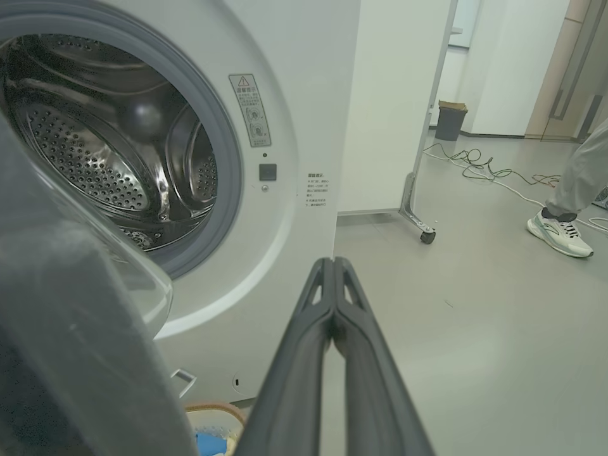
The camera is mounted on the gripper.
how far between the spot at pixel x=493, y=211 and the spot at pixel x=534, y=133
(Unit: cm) ~259.7 cm
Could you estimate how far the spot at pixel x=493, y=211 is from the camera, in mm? That's 1511 mm.
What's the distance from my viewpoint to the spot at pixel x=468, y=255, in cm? About 112.9 cm from the camera.
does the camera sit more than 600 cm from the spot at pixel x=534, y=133 No
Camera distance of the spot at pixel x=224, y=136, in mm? That's 361 mm.
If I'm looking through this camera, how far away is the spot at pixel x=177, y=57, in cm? I'd say 31.1 cm.
